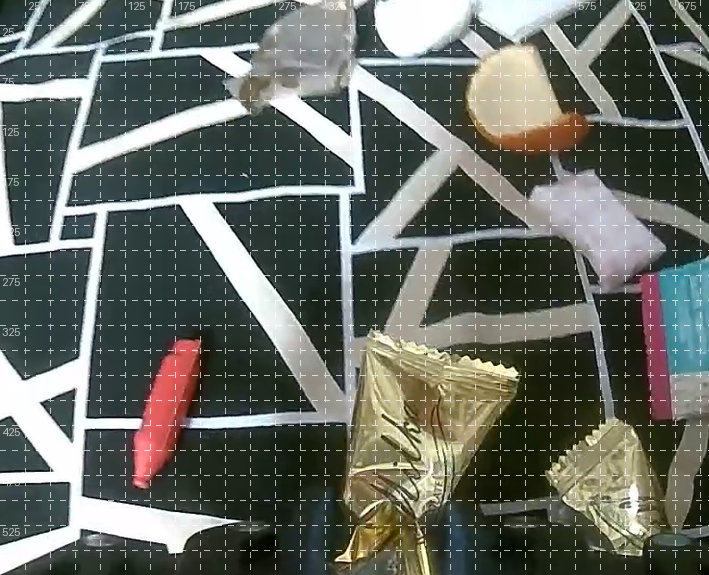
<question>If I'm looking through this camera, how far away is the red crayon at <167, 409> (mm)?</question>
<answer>191</answer>
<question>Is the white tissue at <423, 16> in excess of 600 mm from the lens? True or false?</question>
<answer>False</answer>
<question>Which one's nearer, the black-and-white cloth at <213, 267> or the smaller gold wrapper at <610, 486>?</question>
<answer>smaller gold wrapper</answer>
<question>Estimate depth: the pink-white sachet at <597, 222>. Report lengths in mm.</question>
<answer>222</answer>
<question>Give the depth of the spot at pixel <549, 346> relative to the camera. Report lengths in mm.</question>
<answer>209</answer>
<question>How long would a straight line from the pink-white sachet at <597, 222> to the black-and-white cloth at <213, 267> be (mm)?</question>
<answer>130</answer>
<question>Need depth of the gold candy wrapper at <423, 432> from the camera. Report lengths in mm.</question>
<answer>152</answer>
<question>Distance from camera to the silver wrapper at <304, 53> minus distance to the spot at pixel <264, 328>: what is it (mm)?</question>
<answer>46</answer>
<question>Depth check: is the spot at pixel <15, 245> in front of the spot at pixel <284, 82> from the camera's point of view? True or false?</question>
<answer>True</answer>
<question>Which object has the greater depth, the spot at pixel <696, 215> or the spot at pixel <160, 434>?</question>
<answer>spot at pixel <696, 215></answer>
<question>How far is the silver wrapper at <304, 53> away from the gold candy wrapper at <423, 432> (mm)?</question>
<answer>168</answer>
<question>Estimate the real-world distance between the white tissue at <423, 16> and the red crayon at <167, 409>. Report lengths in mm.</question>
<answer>189</answer>
